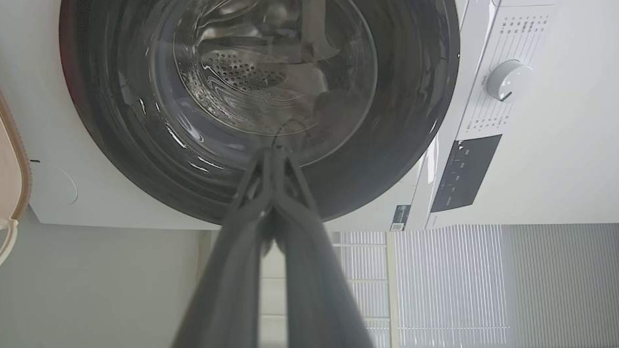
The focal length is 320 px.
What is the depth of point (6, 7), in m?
0.40
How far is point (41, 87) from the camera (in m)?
0.46
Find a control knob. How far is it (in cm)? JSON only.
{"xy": [509, 80], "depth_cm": 43.3}
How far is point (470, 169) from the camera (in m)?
0.54
